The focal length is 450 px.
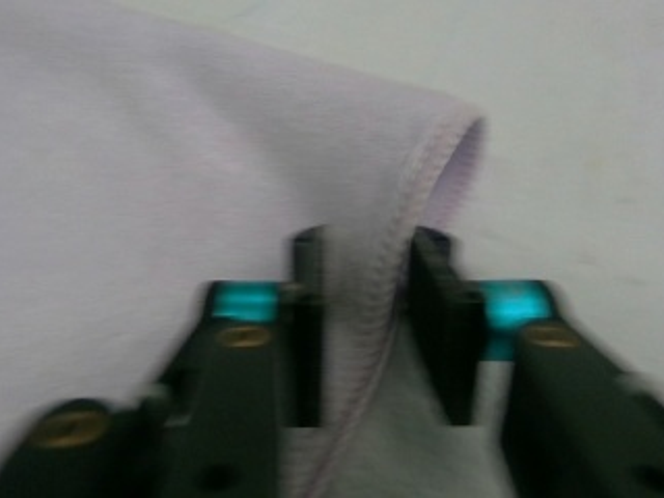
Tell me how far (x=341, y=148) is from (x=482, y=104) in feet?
0.161

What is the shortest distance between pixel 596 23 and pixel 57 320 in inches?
7.47

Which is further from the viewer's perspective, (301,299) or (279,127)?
(279,127)

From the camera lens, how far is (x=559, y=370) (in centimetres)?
6.2

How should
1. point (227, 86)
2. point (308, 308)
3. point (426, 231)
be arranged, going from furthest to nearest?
point (227, 86) → point (426, 231) → point (308, 308)

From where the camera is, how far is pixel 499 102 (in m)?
0.140

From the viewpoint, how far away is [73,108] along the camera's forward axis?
0.160 meters

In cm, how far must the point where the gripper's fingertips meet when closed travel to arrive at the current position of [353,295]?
1.5

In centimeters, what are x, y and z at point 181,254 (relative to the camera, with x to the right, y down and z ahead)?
(-4.2, 0.1, 12.4)

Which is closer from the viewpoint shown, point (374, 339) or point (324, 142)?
point (374, 339)

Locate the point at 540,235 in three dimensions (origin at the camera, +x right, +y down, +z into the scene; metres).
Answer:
(0.054, -0.004, 0.118)

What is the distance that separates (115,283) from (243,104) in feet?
0.233

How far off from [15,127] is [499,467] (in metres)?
0.179

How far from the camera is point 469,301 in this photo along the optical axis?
74mm

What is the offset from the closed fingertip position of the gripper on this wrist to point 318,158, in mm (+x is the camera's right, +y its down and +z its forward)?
(-10, -32, 18)

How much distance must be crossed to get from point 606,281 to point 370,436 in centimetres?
6.9

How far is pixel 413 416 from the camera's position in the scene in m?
0.099

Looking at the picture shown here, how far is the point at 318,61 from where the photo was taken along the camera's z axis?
0.150m

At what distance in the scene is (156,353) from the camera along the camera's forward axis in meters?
0.109

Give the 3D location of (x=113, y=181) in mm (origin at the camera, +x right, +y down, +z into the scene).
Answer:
(-69, -21, 140)

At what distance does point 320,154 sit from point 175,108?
62 millimetres

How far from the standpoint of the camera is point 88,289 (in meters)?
0.119

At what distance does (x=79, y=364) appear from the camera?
10.7cm

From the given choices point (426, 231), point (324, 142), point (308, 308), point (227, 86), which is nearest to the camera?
point (308, 308)

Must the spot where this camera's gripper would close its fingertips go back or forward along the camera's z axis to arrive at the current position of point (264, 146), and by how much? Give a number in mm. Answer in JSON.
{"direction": "forward", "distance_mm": 30}

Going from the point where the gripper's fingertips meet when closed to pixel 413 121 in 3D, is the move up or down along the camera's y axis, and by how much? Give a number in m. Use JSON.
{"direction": "up", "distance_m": 0.039}
